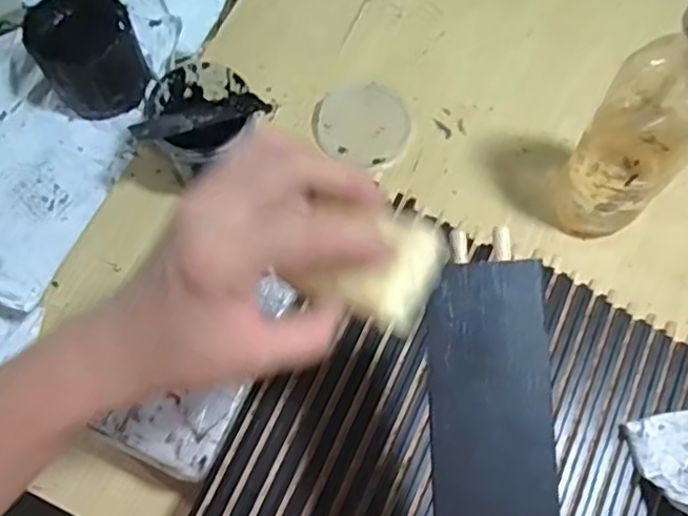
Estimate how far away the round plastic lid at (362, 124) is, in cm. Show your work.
Endpoints: (312, 129), (412, 129)
True size: about 8.9 cm
Apparent size = 412 - 312 = 100 px
Focal length: about 620 px
Depth = focal length * true size / apparent size = 620 * 8.9 / 100 = 55.2 cm
